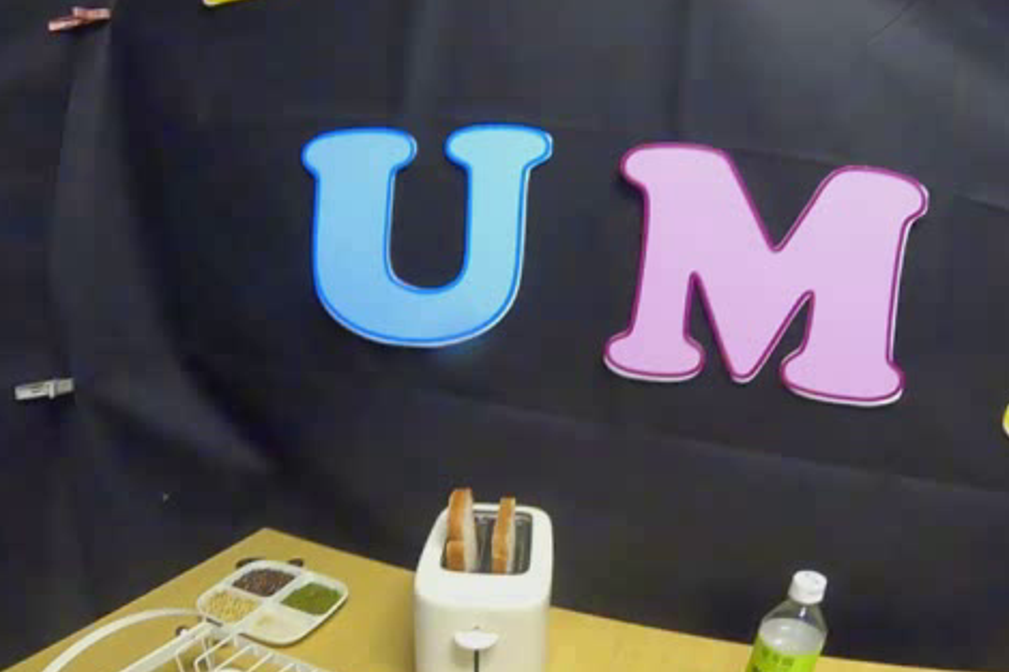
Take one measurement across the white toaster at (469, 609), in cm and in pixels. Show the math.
Actual size ≈ 11.4 cm
Edge pixels: (415, 609), (548, 609)
Size in the image = 548 − 415 = 133 px
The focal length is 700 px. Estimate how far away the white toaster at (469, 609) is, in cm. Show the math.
Distance from the camera = focal length × actual size ÷ size in the image = 700 × 11.4 ÷ 133 = 60.0 cm
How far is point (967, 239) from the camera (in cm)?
65.4
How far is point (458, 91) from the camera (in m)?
0.745
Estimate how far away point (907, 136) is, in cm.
63.7
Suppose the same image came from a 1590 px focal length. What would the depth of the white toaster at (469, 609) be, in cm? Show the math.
Distance from the camera = focal length × actual size ÷ size in the image = 1590 × 11.4 ÷ 133 = 136.3 cm
